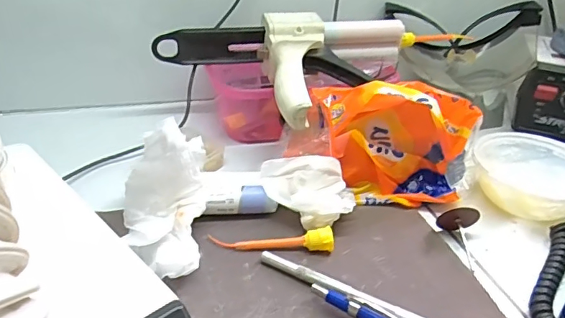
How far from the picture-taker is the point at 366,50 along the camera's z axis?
1.700 ft

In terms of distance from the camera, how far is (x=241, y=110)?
48.8 cm

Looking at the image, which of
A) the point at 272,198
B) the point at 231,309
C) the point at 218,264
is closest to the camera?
the point at 231,309

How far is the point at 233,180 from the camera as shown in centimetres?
37.8

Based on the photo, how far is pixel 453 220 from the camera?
0.387m

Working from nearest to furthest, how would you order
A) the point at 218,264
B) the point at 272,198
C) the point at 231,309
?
the point at 231,309 < the point at 218,264 < the point at 272,198

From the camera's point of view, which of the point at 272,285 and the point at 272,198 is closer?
the point at 272,285

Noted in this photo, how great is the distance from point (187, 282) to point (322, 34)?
0.890 feet

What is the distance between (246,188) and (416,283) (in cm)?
14.2

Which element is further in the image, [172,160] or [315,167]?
[315,167]

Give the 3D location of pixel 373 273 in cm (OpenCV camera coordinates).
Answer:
(6.4, 8.1, 34.2)

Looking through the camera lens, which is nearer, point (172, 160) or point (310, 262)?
point (172, 160)

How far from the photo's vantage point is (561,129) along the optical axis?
524 mm

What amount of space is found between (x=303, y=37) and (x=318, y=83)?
0.151 feet

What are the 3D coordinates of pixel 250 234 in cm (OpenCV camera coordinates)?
(-2.4, 5.8, 37.0)

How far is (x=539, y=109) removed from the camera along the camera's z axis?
0.518 metres

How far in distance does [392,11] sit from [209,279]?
0.387 m

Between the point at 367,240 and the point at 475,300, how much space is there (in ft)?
0.280

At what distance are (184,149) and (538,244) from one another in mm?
292

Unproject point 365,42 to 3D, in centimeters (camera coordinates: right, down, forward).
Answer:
(8.8, -12.3, 51.4)

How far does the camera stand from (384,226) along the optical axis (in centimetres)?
38.9

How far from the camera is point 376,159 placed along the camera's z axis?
1.320 feet

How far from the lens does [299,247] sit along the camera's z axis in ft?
1.160
